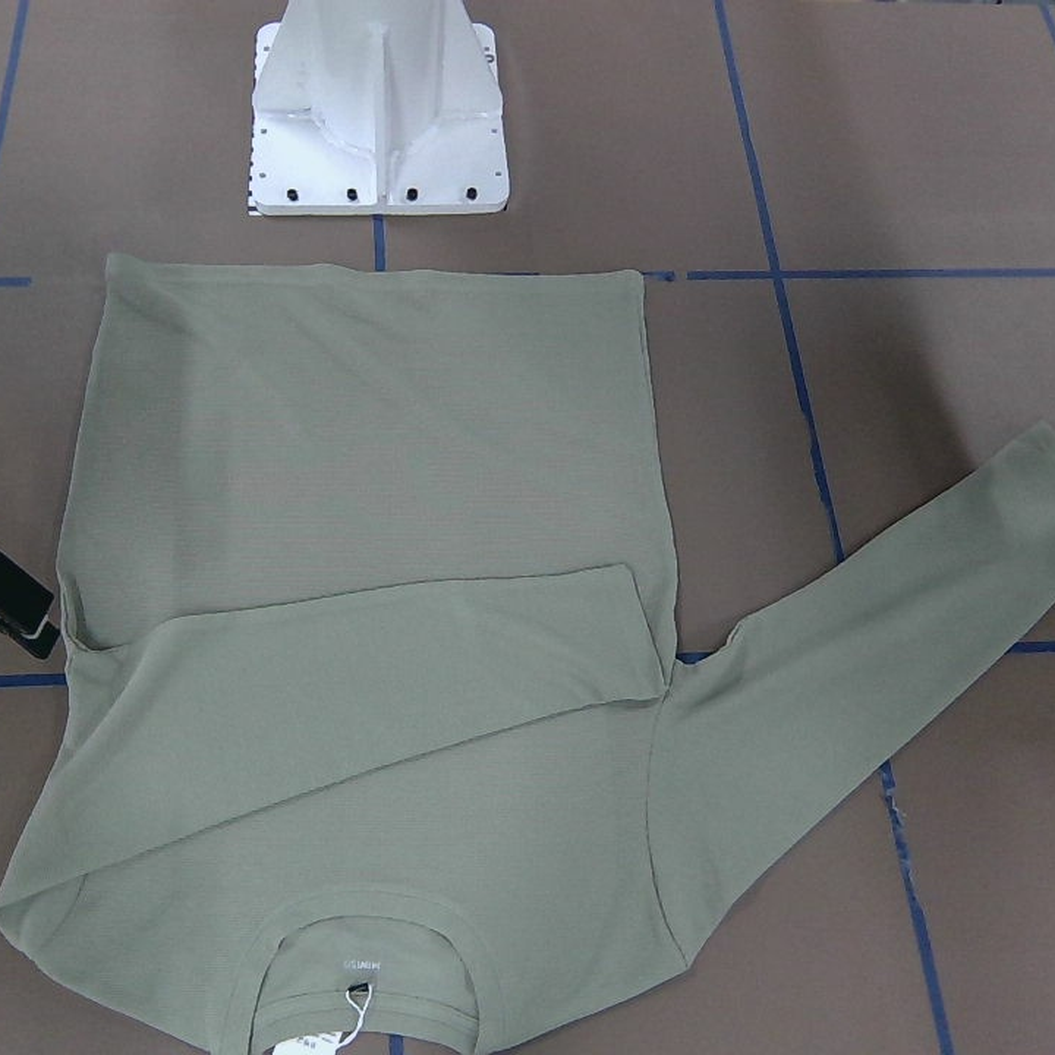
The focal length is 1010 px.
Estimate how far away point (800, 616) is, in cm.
86.7
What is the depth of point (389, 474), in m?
0.907
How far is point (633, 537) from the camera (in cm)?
89.1
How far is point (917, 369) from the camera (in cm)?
98.0
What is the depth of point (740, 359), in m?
0.975
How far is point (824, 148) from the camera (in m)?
1.102
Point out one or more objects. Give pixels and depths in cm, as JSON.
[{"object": "white shirt price tag", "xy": [315, 1042], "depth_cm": 71.6}]
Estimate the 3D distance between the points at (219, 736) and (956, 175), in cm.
95.7
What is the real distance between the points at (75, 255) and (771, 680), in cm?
76.3
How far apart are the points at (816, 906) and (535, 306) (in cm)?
58.7
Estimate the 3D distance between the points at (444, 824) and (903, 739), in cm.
37.9
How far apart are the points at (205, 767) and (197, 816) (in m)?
0.038
